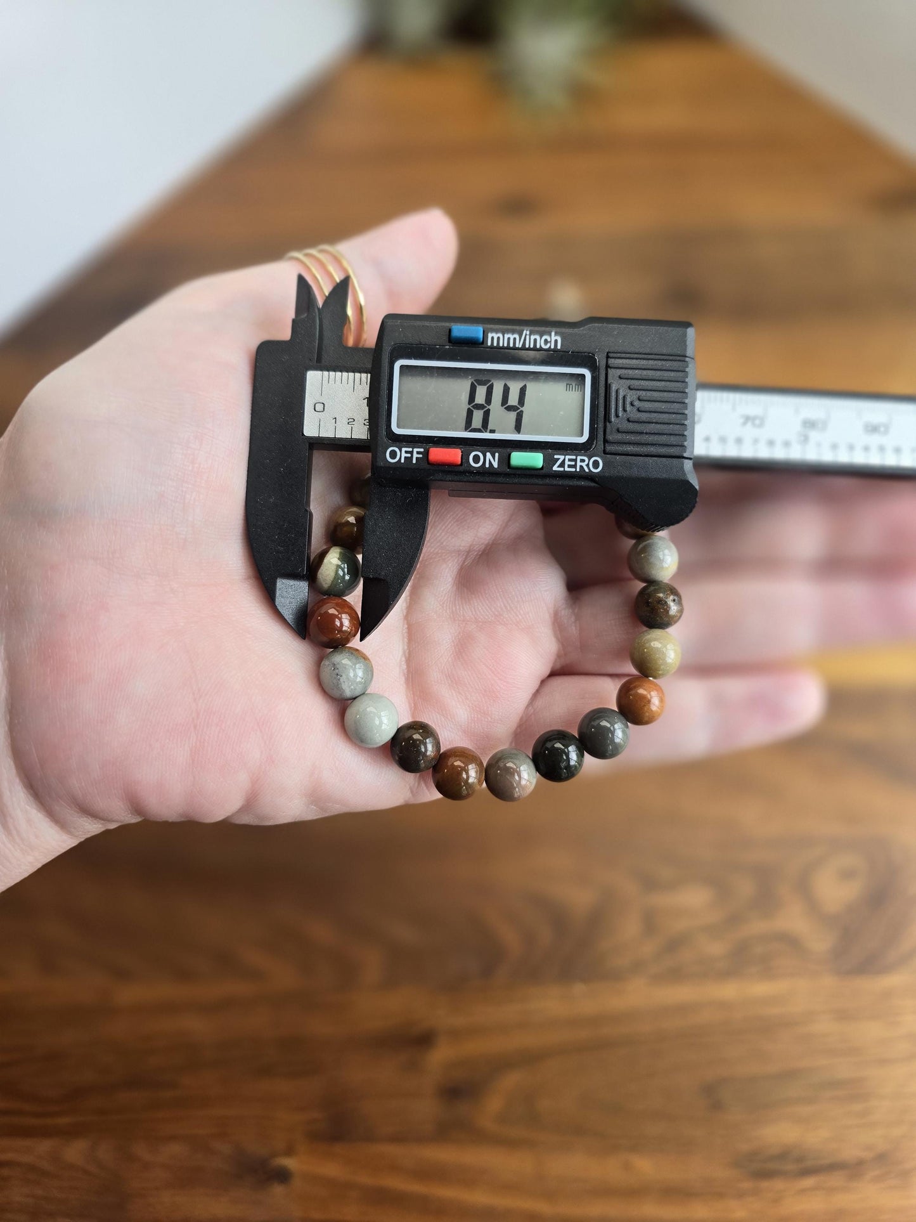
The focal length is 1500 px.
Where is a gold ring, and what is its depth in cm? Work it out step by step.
Location: (335, 275)
Opposite edges: (312, 246), (366, 334)
Apparent size = √((366 - 312)² + (334 - 246)²) = 103 px
Physical size ≈ 1.8 cm
Distance = focal length · physical size / apparent size = 1500 · 1.8 / 103 = 26.2 cm
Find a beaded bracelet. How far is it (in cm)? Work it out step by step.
Location: (502, 761)
Opposite edges: (322, 659), (664, 692)
Apparent size = √((664 - 322)² + (692 - 659)²) = 344 px
Physical size ≈ 5.8 cm
Distance = focal length · physical size / apparent size = 1500 · 5.8 / 344 = 25.3 cm
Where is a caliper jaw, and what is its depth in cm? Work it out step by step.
Location: (290, 445)
Opposite edges: (283, 616), (307, 281)
Apparent size = √((307 - 283)² + (616 - 281)²) = 336 px
Physical size ≈ 5.6 cm
Distance = focal length · physical size / apparent size = 1500 · 5.6 / 336 = 25.0 cm
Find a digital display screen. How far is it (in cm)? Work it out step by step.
Location: (491, 401)
Opposite edges: (393, 396), (589, 406)
Apparent size = √((589 - 393)² + (406 - 396)²) = 196 px
Physical size ≈ 3.2 cm
Distance = focal length · physical size / apparent size = 1500 · 3.2 / 196 = 24.5 cm
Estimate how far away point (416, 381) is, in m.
0.24
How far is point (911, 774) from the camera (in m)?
0.30
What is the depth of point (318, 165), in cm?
37.0
